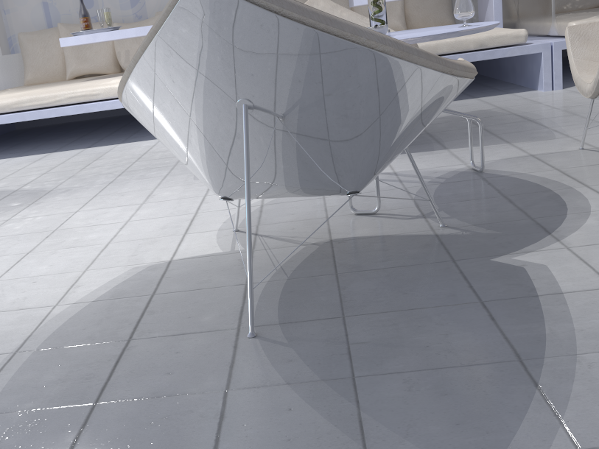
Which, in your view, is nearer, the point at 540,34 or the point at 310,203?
the point at 310,203

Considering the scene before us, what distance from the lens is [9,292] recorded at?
1.82 m

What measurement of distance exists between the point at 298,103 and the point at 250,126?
5.0 inches

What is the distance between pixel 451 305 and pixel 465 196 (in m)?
0.83

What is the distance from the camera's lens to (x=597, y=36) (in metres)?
2.47

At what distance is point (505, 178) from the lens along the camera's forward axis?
232 cm

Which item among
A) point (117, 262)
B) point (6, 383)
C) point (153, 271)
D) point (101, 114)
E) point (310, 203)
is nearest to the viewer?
point (6, 383)

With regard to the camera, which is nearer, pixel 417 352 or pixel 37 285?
pixel 417 352

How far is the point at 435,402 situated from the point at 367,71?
65 centimetres

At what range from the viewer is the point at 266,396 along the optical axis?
45.3 inches

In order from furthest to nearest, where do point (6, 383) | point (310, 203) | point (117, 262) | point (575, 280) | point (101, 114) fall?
1. point (101, 114)
2. point (310, 203)
3. point (117, 262)
4. point (575, 280)
5. point (6, 383)

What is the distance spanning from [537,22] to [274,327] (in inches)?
143

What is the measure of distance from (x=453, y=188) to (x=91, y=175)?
1.96 meters

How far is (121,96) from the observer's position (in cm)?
156

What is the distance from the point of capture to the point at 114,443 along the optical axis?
3.50ft

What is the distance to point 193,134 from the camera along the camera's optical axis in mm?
1505

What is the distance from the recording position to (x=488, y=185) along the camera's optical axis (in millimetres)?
2260

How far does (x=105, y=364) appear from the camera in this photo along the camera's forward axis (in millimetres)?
1334

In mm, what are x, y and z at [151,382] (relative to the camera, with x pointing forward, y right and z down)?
(1243, -282, 301)

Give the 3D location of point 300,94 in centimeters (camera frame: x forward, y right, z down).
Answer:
(134, 0, -27)

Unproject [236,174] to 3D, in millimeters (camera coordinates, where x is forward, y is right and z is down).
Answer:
(1563, -151, -120)

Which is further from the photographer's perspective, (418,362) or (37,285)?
(37,285)

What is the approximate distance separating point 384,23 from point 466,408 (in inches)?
61.7
